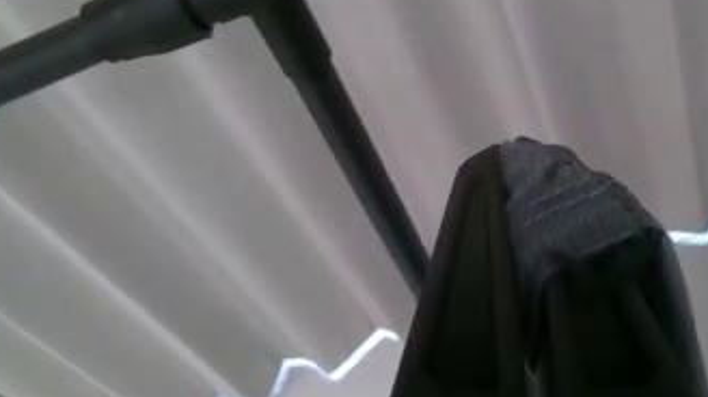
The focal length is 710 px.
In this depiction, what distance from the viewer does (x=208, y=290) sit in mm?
1301

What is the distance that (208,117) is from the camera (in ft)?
3.380

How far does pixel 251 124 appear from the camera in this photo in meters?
1.044

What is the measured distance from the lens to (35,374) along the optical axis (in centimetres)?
134.1

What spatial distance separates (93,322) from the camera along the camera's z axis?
4.183ft

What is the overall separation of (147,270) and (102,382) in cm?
28.2

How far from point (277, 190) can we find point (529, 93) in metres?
0.429

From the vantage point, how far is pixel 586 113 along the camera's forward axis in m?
1.144

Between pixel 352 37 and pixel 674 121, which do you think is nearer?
pixel 352 37

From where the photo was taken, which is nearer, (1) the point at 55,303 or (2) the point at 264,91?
(2) the point at 264,91

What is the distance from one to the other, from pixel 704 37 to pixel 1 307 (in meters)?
1.193

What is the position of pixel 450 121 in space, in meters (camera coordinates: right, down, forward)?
(0.156, -0.122, 1.114)

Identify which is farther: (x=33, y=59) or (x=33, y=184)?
(x=33, y=184)

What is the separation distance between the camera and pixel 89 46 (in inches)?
12.37

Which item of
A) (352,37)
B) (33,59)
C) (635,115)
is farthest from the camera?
(635,115)

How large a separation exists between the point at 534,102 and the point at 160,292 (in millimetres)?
700

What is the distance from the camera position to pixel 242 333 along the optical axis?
4.611ft

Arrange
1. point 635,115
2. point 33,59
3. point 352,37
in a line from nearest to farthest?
point 33,59, point 352,37, point 635,115

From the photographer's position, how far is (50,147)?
1026 mm

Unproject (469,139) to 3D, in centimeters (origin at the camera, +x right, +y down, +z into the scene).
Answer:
(19.1, -9.6, 113.7)

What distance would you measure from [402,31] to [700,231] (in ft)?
2.543

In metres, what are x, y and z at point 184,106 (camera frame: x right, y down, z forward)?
(-0.228, -0.126, 1.011)

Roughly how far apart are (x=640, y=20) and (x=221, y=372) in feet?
3.243
